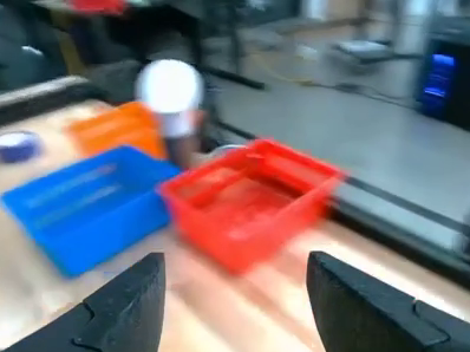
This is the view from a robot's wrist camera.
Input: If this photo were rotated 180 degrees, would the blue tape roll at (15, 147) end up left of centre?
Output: no
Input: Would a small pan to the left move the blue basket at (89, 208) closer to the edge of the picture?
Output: no
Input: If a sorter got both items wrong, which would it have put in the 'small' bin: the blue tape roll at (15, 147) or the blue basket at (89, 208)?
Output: the blue basket
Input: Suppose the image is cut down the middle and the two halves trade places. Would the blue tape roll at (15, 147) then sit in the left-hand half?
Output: no
